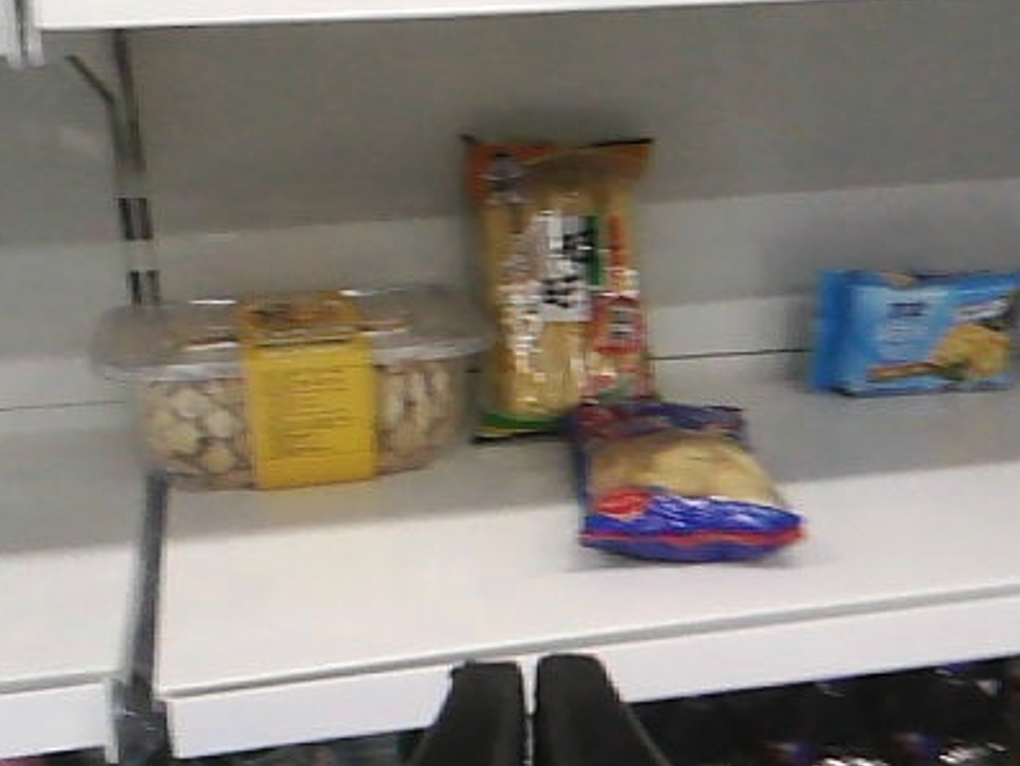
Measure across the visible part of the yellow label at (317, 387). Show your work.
Real size ≈ 7.0 cm
Edge pixels: (250, 395), (372, 382)
Size in pixels = √((372 − 250)² + (395 − 382)²) = 123 px
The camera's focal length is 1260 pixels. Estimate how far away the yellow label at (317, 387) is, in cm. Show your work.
Distance = focal length × real size / size in pixels = 1260 × 7.0 / 123 = 71.7 cm
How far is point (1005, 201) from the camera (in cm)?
96.3
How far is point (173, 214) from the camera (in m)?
0.84
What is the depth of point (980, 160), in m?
0.95
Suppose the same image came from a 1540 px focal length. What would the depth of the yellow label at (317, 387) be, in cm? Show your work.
Distance = focal length × real size / size in pixels = 1540 × 7.0 / 123 = 87.6 cm
